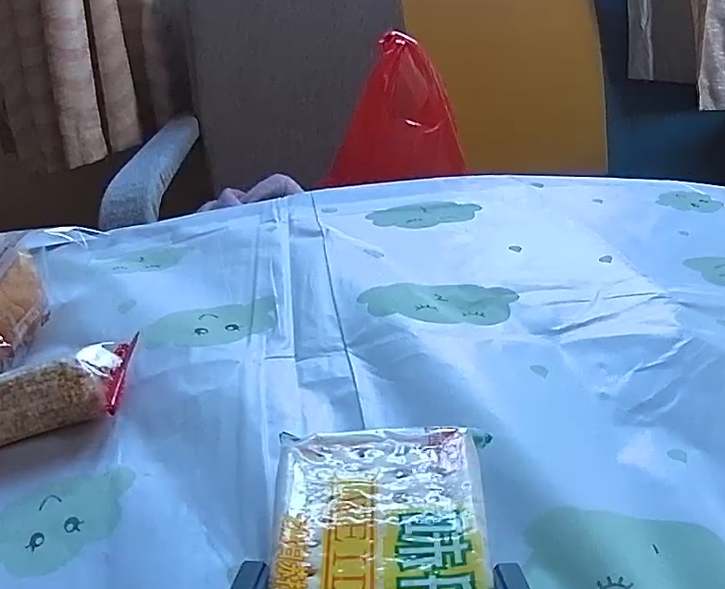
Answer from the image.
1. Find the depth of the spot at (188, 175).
Roughly 1.244 m from the viewpoint.
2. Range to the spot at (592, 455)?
About 0.163 m from the camera.
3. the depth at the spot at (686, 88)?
The depth is 0.988 m.
